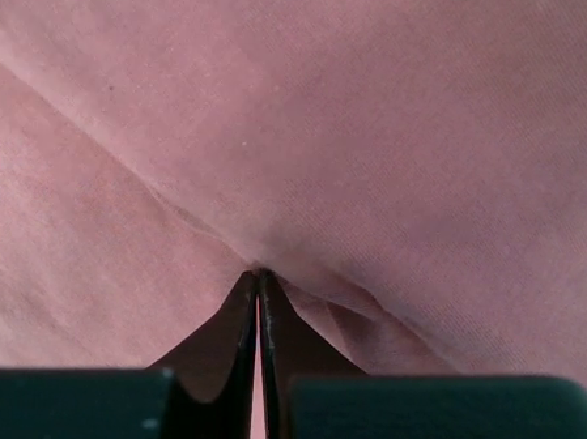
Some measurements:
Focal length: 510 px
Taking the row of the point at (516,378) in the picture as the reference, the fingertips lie above it.
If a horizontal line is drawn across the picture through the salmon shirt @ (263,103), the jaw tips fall below it.
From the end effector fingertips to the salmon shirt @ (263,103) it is 5.3 cm.
